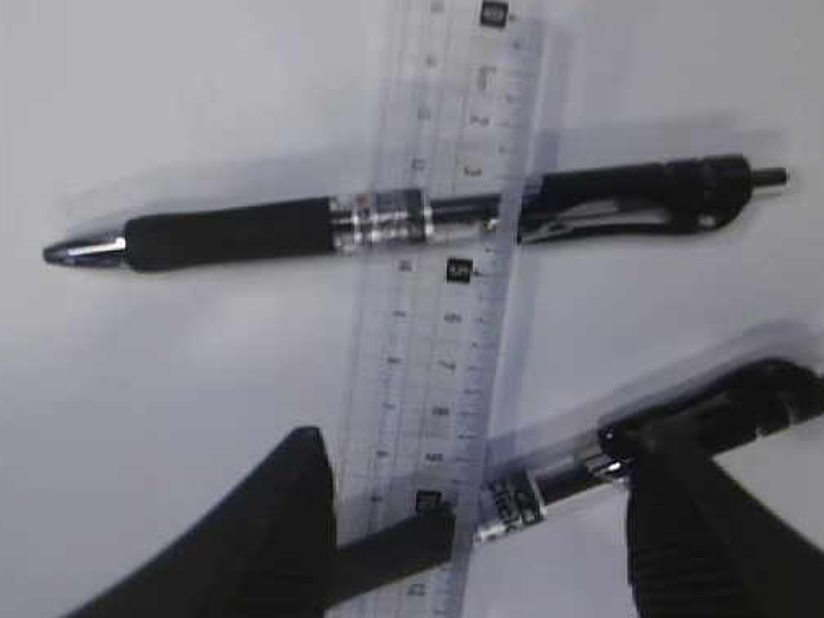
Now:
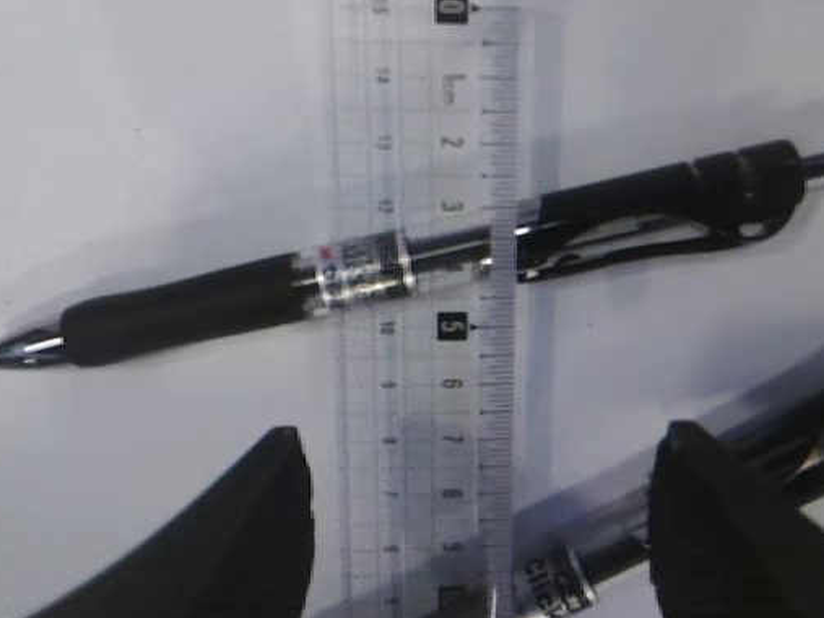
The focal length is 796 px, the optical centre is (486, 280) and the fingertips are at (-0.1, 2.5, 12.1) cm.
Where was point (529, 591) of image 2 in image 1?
[492, 503]
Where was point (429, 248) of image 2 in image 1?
[449, 204]
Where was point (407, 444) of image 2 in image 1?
[407, 365]
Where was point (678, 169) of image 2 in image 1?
[654, 167]
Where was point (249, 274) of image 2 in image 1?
[296, 207]
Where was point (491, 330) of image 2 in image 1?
[490, 278]
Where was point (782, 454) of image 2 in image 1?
[712, 408]
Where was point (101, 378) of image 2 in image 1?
[149, 286]
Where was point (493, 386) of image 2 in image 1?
[485, 324]
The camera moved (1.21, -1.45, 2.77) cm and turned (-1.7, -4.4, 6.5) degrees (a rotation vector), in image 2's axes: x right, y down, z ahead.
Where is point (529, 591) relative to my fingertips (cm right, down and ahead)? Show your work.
In image 1: (492, 503)
Lens distortion: small
Corrected for the turn = (492, 503) rotated by (1.7, 4.4, -6.5) degrees = (577, 473)
Parallax in y = 473 - 591 = -118 px
Pixels from centre = 473 - 280 = 193 px
Depth = (focal length × move down - pixels from centre × move ahead) / parallax = (796 × (-1.45) - 193 × 2.77) / (-118) = (-1154.2 - 534.61) / (-118) = -1688.81 / (-118) = 14.3 cm
Right of the camera = (x - centre x) × depth / focal length = (529 - 486) × 14.3 / 796 = 0.8 cm
Down from the camera = (y - centre y) × depth / focal length = (591 - 280) × 14.3 / 796 = 5.6 cm
From the fingertips = (right, down, depth) - fingertips = (0.8, 5.6, 14.3) - (-0.1, 2.5, 12.1) = (0.9, 3.1, 2.2) cm
Would closing now pinch that exact spot? no
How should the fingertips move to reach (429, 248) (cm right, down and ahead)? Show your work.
In image 1: (449, 204)
Lens distortion: small
Corrected for the turn = (449, 204) rotated by (1.7, 4.4, -6.5) degrees = (500, 181)
Parallax in x = 500 - 429 = 71 px
Pixels from centre = 500 - 486 = 14 px
Depth = (focal length × move right - pixels from centre × move ahead) / parallax = (796 × 1.21 - 14 × 2.77) / 71 = (963.16 - 38.78) / 71 = 924.38 / 71 = 13.0 cm
Right of the camera = (x - centre x) × depth / focal length = (429 - 486) × 13.0 / 796 = -0.9 cm
Down from the camera = (y - centre y) × depth / focal length = (248 - 280) × 13.0 / 796 = -0.5 cm
From the fingertips = (right, down, depth) - fingertips = (-0.9, -0.5, 13.0) - (-0.1, 2.5, 12.1) = (-0.8, -3.0, 0.9) cm
Would closing now pinch that exact spot? no
